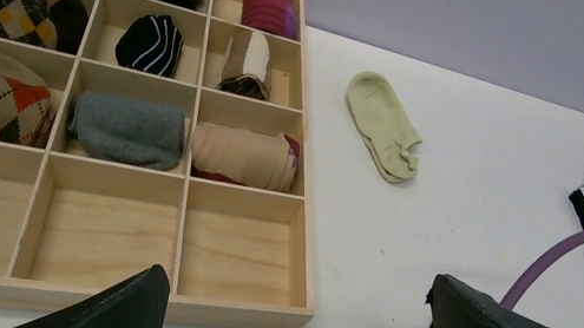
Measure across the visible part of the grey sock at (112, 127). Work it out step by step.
Actual size ≈ 9.5 cm
Edge pixels: (72, 119), (183, 141)
Apparent size = √((183 − 72)² + (141 − 119)²) = 113 px
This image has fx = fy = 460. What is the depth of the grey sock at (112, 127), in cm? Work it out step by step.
Depth = focal length × actual size / apparent size = 460 × 9.5 / 113 = 38.7 cm
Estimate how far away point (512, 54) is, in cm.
69.6
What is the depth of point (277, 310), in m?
0.368
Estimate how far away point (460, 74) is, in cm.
71.8
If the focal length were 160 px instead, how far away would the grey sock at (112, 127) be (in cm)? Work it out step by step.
Depth = focal length × actual size / apparent size = 160 × 9.5 / 113 = 13.5 cm
